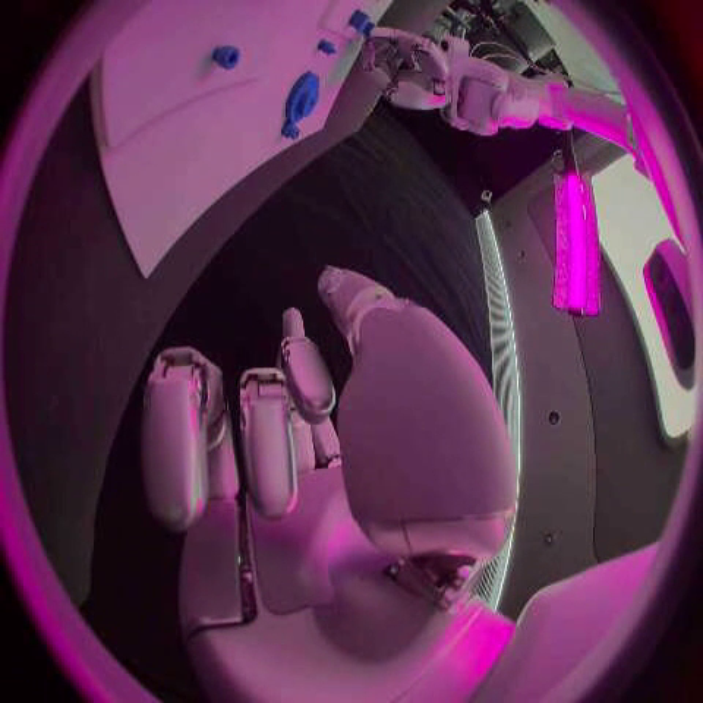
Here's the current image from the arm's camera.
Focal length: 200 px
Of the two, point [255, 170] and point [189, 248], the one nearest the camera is point [189, 248].
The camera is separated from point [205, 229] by 7.5 inches.
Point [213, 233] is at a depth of 8.4 inches.
